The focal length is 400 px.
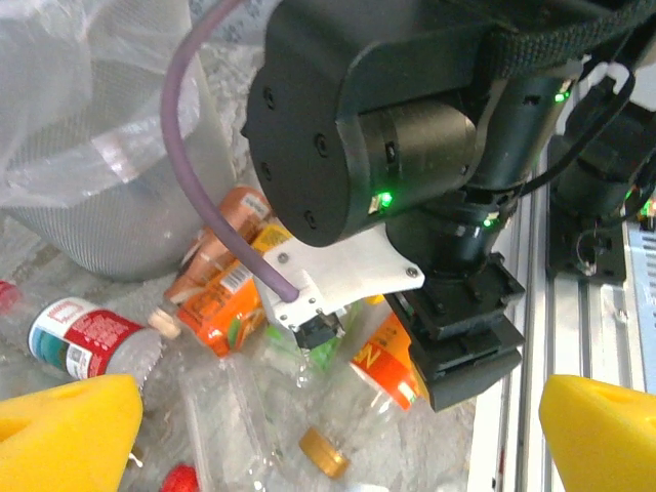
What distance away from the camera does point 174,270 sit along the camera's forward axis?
1.432ft

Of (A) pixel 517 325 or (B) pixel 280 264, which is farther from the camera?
(A) pixel 517 325

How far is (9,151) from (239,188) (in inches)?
7.77

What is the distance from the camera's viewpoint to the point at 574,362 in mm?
349

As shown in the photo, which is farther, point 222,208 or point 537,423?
point 222,208

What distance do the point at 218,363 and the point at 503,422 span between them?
255 mm

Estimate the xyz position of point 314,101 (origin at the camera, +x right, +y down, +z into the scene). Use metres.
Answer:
(-0.005, -0.037, 0.102)

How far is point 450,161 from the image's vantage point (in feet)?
0.41

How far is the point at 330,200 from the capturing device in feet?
0.38

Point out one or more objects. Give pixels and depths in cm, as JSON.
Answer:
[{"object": "red-and-teal-label bottle", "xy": [77, 338], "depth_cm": 33.4}]

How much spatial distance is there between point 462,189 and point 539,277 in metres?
0.28

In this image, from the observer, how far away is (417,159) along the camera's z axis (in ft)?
0.38

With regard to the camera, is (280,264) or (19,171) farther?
(19,171)

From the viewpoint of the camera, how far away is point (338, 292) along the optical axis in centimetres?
18.6

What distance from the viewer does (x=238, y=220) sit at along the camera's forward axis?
0.39 m

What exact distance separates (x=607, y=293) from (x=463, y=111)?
0.35 metres

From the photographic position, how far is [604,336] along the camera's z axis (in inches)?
14.08

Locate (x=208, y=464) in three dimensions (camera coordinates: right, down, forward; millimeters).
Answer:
(-103, 180, 329)
